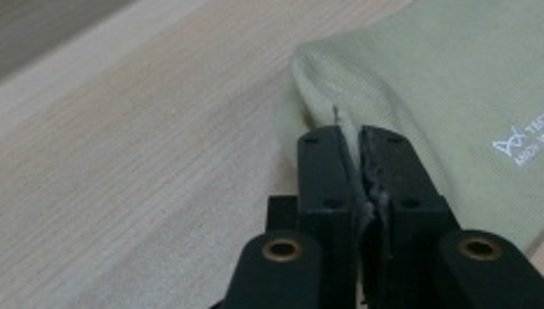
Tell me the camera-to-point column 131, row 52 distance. 159 mm
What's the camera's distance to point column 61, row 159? 142 mm
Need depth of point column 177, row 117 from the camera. 148 mm
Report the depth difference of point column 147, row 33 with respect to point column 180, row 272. 35 mm
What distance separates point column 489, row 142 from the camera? 143 mm
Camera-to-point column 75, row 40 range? 161 mm
